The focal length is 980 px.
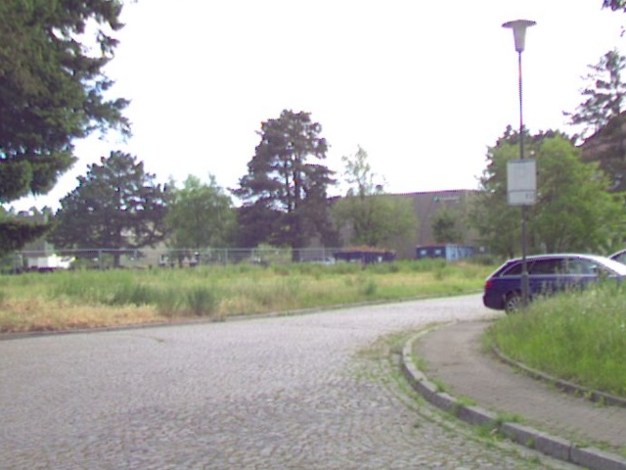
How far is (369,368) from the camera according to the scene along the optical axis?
14710 mm

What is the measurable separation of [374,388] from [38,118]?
1205cm

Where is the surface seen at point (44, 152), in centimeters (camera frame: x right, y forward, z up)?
(-607, 2161, 181)

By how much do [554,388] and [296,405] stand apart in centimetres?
289

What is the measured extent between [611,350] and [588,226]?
68.4 m

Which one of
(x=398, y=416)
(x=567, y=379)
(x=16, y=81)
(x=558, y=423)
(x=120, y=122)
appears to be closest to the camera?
(x=558, y=423)

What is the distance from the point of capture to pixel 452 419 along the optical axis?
32.7 feet

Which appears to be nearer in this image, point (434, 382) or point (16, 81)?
point (434, 382)

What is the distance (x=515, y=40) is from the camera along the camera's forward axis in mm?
17373

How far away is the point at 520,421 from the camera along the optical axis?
30.5 ft

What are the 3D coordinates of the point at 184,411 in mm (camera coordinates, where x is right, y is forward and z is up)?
(-1370, 10184, -1807)

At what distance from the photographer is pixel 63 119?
2174 centimetres

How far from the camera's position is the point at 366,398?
11.3m

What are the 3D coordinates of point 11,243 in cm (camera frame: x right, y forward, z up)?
(-732, 2305, -21)

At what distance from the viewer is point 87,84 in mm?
22169

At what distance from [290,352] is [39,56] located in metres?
7.81

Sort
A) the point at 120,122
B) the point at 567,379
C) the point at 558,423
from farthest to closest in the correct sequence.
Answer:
the point at 120,122
the point at 567,379
the point at 558,423

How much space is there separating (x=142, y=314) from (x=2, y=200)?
448cm

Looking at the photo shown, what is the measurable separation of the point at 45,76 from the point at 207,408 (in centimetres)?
1130

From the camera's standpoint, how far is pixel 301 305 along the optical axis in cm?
2923

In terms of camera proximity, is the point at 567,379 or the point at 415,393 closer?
the point at 567,379

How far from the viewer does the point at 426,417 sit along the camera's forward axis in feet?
32.8
